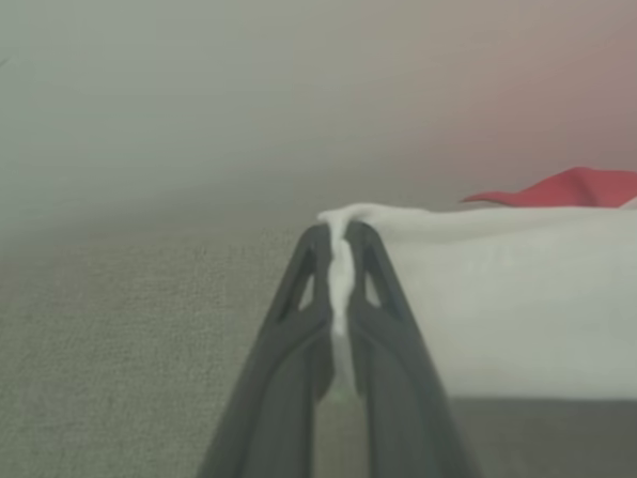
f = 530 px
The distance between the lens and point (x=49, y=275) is 31.6 centimetres.
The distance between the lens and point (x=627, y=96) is 36.7 centimetres.
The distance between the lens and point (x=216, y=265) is 30.0 centimetres.
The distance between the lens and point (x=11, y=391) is 25.2 centimetres.
